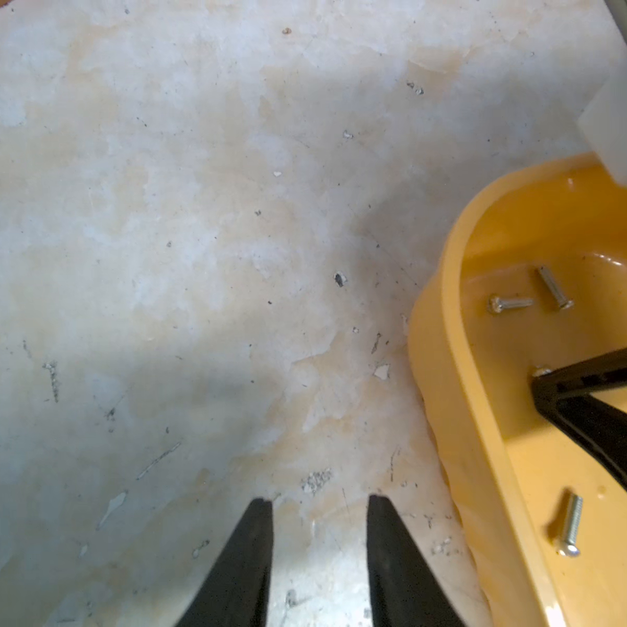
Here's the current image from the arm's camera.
> Please report the distance between the lens and the screw at (567, 547). Round it. Reply in plain English.
It's about 15cm away.
> What is the two-direction offset between the gripper axis and the screw at (567, 547)? Round it. Reply in plain English.
10cm to the right and 6cm down to line up with the screw at (567, 547).
